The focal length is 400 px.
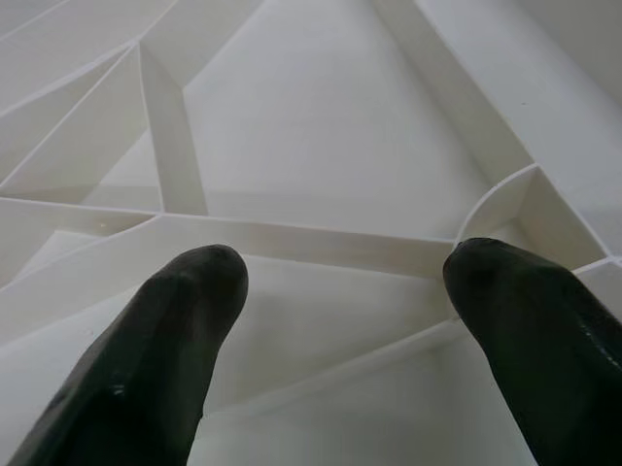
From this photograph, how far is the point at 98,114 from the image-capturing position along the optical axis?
0.186m

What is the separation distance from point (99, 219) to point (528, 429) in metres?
0.146

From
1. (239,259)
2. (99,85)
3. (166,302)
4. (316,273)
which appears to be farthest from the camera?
(99,85)

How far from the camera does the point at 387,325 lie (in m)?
0.116

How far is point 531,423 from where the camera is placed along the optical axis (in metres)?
0.070

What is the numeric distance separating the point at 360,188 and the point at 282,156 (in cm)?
3.9

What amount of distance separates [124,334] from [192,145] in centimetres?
14.2

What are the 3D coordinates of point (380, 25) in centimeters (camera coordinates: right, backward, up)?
(3.4, -18.6, 9.9)

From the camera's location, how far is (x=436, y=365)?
10.1cm

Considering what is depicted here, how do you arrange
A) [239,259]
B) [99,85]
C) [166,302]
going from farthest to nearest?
[99,85] → [239,259] → [166,302]

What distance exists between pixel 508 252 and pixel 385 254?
42 mm

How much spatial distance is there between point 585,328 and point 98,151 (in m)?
0.201

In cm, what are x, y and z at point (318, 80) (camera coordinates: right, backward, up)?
(0.5, -18.3, 7.1)

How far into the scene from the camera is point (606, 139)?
0.127 m

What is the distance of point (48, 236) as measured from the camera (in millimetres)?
175

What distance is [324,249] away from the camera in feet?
0.414

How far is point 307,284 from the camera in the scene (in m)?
0.132

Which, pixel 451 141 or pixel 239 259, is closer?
pixel 239 259

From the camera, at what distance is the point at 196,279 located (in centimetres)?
7.7

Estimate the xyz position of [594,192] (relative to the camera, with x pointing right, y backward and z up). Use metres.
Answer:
(0.087, -0.118, 0.012)

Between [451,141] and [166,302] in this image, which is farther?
[451,141]

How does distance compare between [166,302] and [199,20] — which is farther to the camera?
[199,20]

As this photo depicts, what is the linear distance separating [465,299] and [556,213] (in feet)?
0.122
